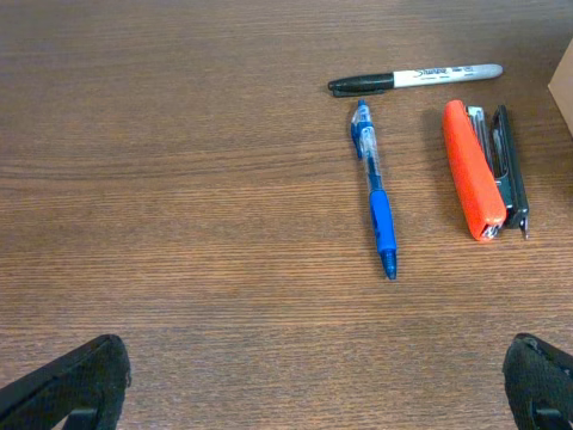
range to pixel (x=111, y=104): 0.33 m
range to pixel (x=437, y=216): 0.23 m
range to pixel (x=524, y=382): 0.08 m
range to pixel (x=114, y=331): 0.22 m
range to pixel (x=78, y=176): 0.29 m
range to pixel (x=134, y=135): 0.31 m
